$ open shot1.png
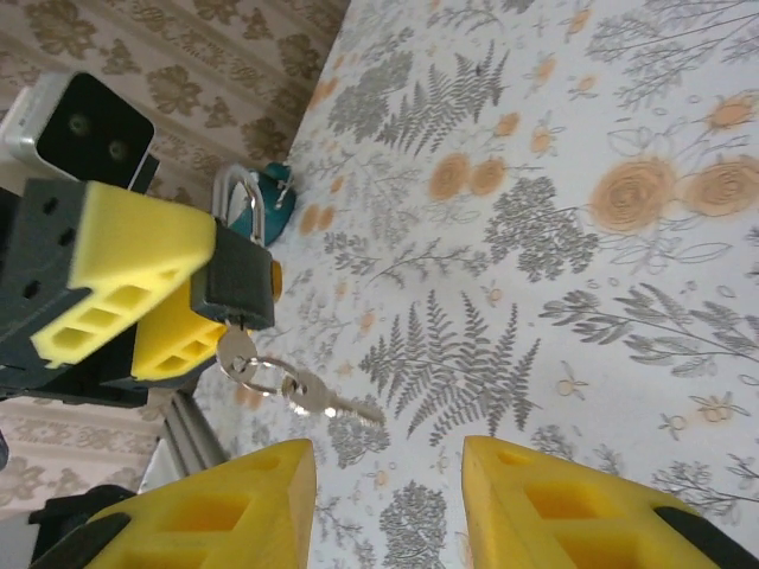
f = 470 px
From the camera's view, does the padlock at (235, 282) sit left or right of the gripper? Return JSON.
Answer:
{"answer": "left"}
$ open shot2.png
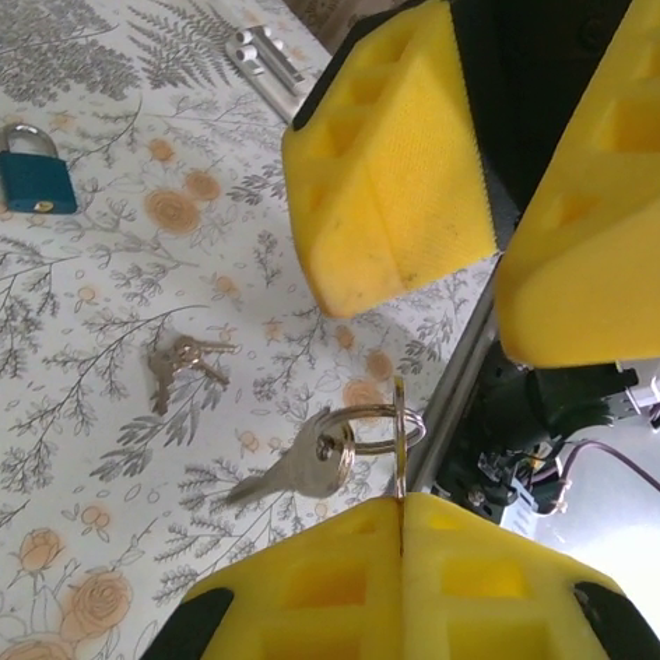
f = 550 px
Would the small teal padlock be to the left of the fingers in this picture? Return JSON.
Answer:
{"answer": true}
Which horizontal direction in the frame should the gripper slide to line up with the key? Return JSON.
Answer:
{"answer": "left"}
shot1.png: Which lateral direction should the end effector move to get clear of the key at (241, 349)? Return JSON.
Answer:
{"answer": "right"}
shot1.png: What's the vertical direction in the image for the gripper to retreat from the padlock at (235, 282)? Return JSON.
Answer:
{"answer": "down"}
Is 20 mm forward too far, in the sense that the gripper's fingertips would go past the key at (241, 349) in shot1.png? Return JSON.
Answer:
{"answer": false}
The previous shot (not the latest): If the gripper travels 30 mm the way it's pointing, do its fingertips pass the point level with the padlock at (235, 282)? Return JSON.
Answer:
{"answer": false}
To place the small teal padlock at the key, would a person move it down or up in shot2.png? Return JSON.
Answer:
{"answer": "down"}
